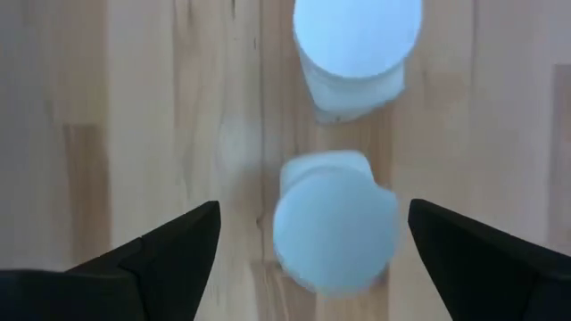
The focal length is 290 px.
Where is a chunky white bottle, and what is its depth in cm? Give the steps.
Position in the image: (335, 223)
Edges: (274, 223), (397, 223)
Size in pixels = 397 - 274 = 123 px
Actual size ≈ 3.6 cm
Depth = focal length * actual size / size in pixels = 290 * 3.6 / 123 = 8.5 cm
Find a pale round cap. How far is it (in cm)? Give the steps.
Position in the image: (355, 34)
Edges: (296, 38), (416, 38)
Size in pixels = 416 - 296 = 120 px
Actual size ≈ 3.5 cm
Depth = focal length * actual size / size in pixels = 290 * 3.5 / 120 = 8.5 cm
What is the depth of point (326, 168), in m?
0.088
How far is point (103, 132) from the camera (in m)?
0.178
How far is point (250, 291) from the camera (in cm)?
17.5
